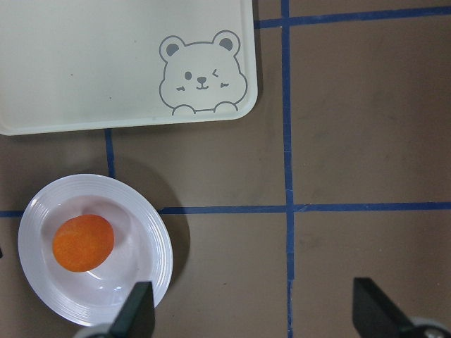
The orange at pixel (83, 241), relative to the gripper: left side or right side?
The orange at pixel (83, 241)? left.
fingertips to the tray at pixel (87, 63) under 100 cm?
yes
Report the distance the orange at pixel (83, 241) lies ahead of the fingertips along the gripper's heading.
About 24.5 cm, forward only.
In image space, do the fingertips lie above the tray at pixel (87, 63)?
No.
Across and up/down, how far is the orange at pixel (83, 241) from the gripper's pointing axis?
Go 19.3 cm to the left and 6.1 cm down.
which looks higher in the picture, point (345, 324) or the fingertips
The fingertips are higher in the picture.
